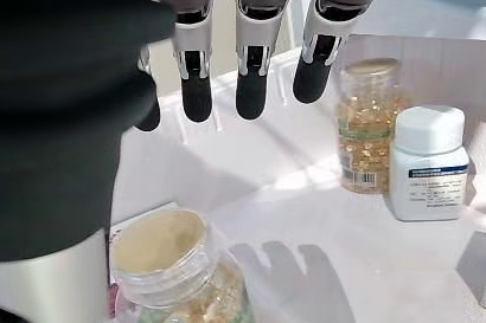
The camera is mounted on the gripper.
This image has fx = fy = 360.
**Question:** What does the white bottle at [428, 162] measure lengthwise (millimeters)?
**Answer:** 76 millimeters

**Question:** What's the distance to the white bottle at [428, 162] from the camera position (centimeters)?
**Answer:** 22.7 centimeters

